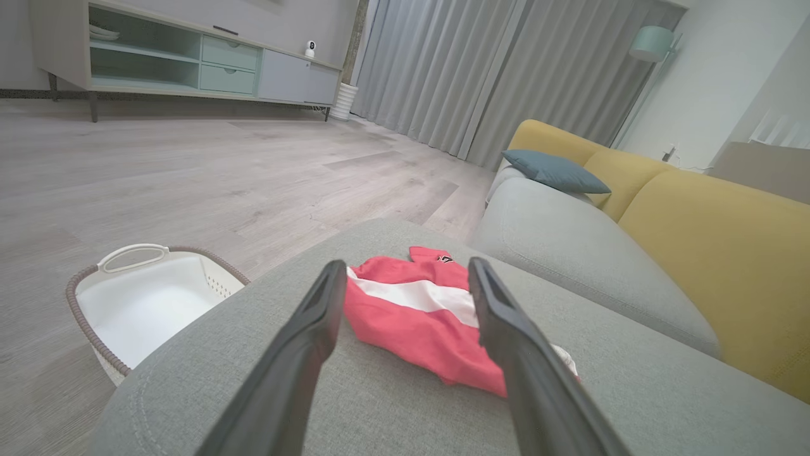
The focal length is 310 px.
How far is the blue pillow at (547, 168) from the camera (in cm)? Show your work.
Actual span ≈ 63.9 cm
Edge pixels: (503, 152), (609, 192)
Apparent span = √((609 - 503)² + (192 - 152)²) = 113 px
Depth = focal length × actual span / apparent span = 310 × 63.9 / 113 = 175.3 cm
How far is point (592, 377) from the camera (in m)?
0.319
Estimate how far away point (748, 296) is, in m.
0.679
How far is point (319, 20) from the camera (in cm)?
276.4
